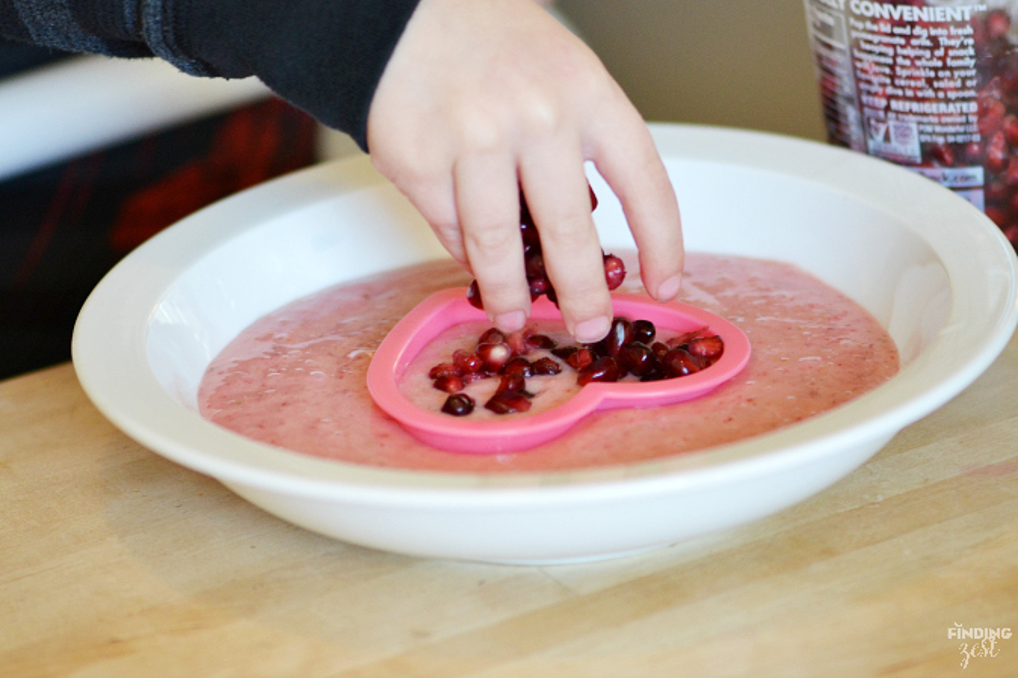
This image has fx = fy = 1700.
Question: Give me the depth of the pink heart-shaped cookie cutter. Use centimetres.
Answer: 42.2 centimetres

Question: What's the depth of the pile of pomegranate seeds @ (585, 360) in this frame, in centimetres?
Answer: 45.2 centimetres

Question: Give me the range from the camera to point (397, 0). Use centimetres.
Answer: 39.7 centimetres

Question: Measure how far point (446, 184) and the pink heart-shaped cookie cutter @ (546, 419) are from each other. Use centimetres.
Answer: 6.4 centimetres

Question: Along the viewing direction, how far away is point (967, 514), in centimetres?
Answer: 42.2 centimetres

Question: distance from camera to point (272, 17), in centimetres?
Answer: 40.5 centimetres

